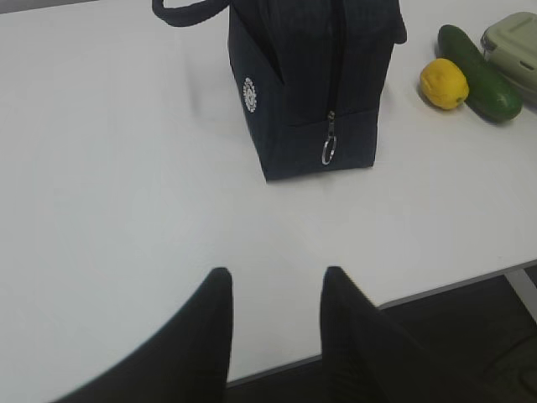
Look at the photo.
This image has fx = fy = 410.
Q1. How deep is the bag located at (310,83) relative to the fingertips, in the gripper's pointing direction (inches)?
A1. 9.3 in

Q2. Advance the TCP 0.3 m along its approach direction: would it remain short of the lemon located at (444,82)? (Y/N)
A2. Y

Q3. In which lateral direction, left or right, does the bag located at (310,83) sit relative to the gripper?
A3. Right

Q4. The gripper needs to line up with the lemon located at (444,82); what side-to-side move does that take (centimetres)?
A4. Right: 19.4 cm

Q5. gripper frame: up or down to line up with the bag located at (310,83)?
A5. Up

